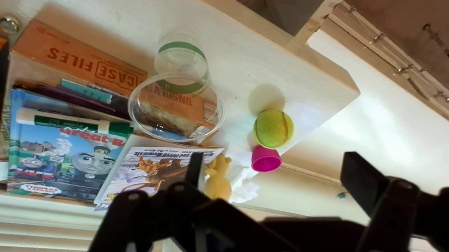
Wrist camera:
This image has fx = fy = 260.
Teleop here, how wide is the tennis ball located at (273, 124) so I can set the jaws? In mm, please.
Approx. 59 mm

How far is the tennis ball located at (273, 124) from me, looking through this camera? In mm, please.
Approx. 384 mm

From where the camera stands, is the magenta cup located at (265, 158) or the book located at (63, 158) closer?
The book

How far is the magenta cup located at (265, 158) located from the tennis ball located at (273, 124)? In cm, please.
Approx. 12.8 cm

